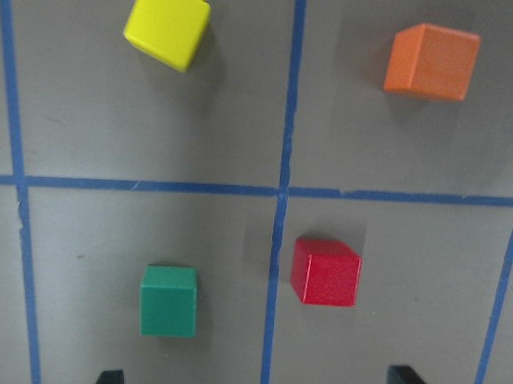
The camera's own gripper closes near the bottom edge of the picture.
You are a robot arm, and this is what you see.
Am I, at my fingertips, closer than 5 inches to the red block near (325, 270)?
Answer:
No
